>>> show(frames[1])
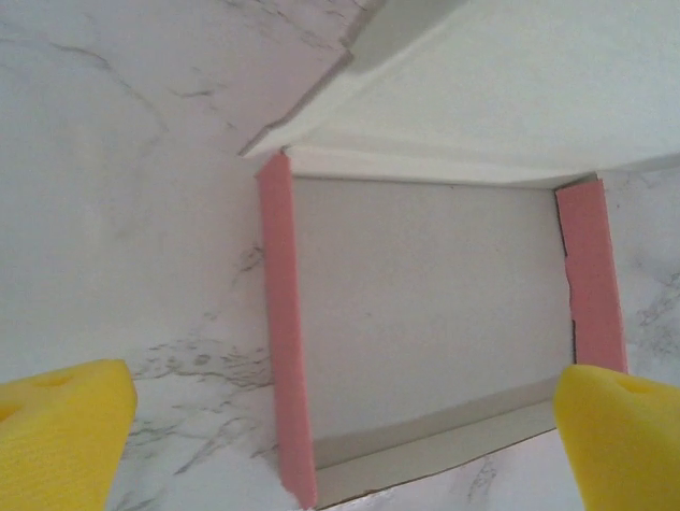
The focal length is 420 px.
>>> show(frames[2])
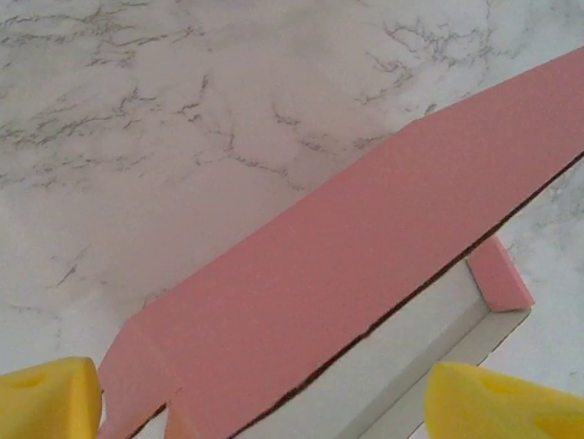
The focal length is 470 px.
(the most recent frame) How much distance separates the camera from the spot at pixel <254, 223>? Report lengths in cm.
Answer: ~26.0 centimeters
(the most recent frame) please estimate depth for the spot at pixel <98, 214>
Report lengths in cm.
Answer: ~23.0 centimeters
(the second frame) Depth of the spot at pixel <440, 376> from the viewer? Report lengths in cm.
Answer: ~8.9 centimeters
